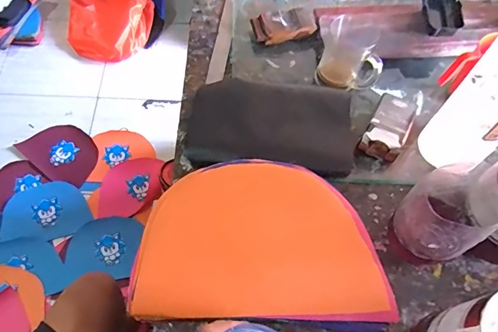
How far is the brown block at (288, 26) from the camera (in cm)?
66.7
